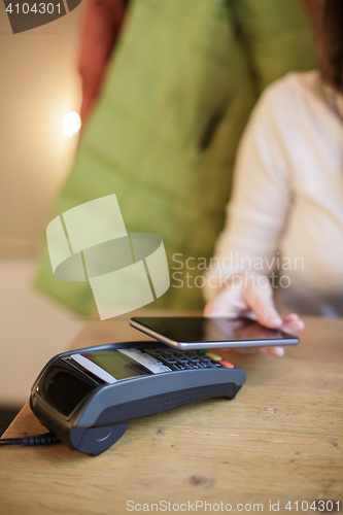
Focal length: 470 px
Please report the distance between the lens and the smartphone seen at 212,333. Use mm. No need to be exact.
~411 millimeters
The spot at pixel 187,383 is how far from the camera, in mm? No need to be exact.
~346 millimeters
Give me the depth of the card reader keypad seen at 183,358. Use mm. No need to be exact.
~371 millimeters
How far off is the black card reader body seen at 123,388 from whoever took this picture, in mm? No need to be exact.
~312 millimeters
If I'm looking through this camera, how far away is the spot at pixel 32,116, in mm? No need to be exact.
~577 millimeters
